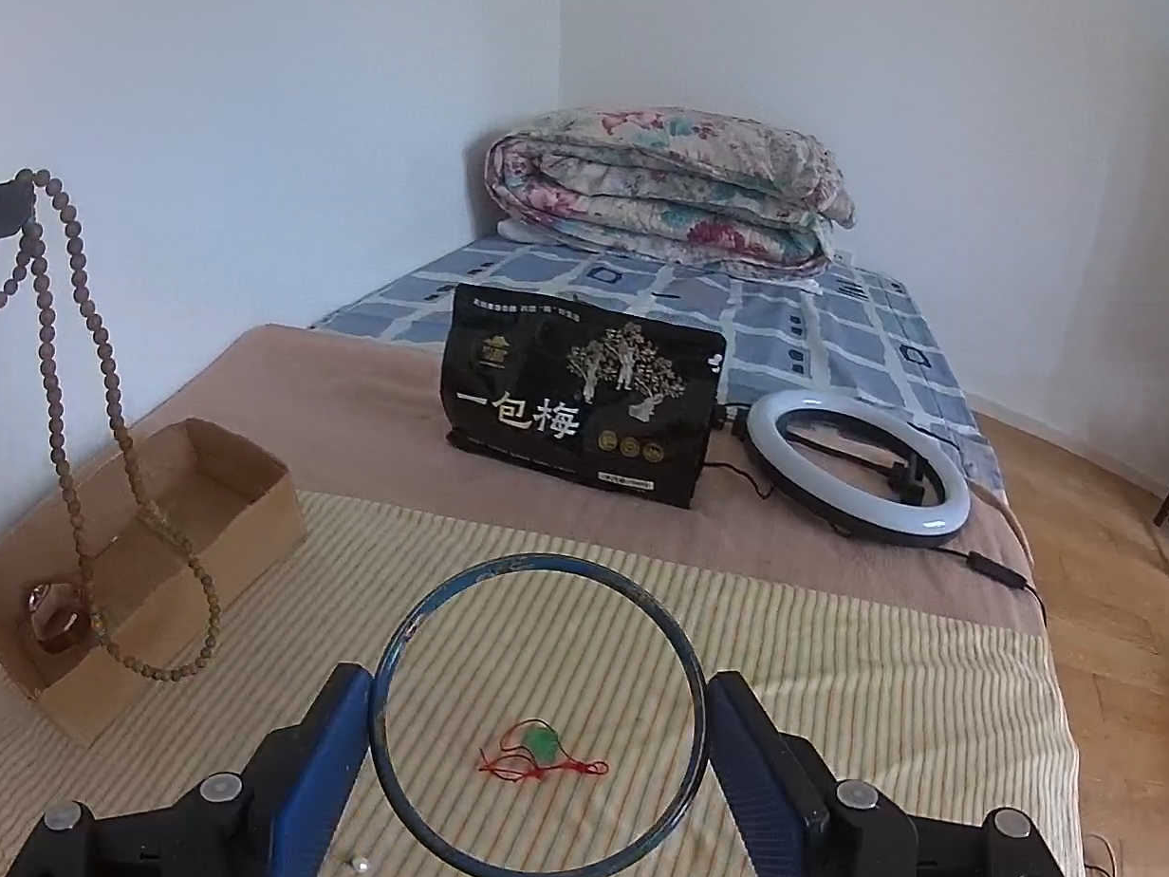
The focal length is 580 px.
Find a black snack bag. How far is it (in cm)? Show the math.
Position in the image: (572, 389)
Edge pixels: (558, 474), (594, 306)
Size in the image = sqrt((594 - 558)^2 + (474 - 306)^2) = 172 px
Actual size: about 14.7 cm
Distance from the camera = focal length * actual size / size in the image = 580 * 14.7 / 172 = 49.6 cm
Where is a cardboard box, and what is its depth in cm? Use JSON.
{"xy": [219, 488], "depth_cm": 47.2}
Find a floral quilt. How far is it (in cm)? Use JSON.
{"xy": [741, 196], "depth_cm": 94.7}
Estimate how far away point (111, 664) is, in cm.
28.7
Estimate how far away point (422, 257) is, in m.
1.06
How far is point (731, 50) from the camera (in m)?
1.08
